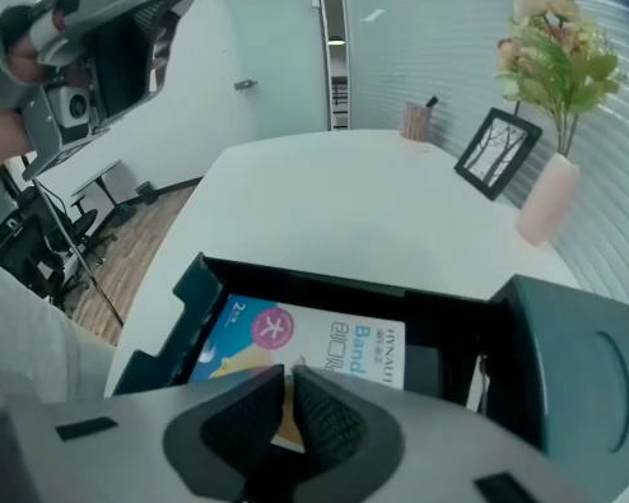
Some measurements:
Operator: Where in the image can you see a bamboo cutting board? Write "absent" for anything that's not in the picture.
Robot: absent
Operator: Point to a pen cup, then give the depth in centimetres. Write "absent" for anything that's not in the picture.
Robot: (416, 120), 45.4 cm
